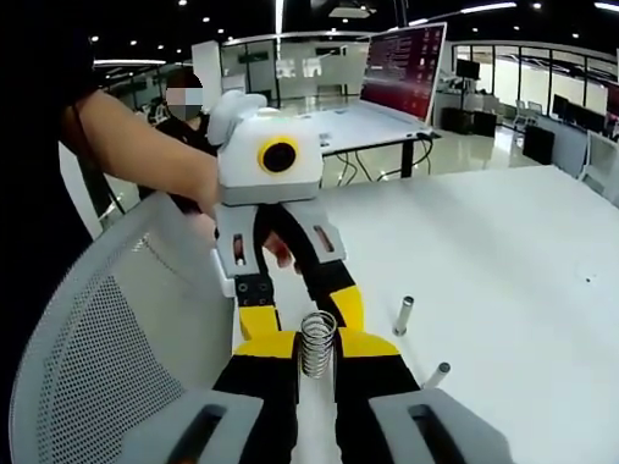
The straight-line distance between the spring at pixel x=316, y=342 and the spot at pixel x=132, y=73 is 6599 millimetres.
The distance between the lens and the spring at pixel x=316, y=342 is 115 millimetres.
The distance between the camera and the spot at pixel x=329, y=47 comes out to 4607 millimetres.
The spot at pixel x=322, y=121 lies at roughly 599 millimetres from the camera.
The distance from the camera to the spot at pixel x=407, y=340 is 268 millimetres.
